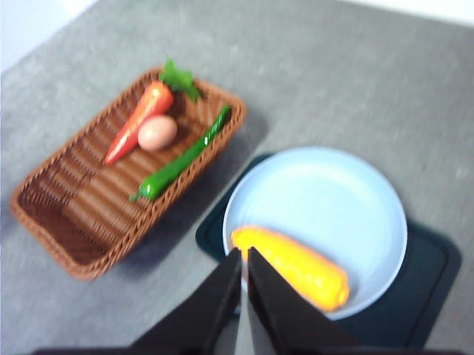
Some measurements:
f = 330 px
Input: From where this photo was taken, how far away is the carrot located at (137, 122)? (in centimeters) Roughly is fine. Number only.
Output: 49
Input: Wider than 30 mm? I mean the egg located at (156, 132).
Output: Yep
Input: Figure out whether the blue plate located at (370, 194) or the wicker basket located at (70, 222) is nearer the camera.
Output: blue plate
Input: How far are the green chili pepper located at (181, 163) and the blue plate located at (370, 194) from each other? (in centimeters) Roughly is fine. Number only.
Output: 24
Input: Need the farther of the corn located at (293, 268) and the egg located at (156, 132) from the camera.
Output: egg
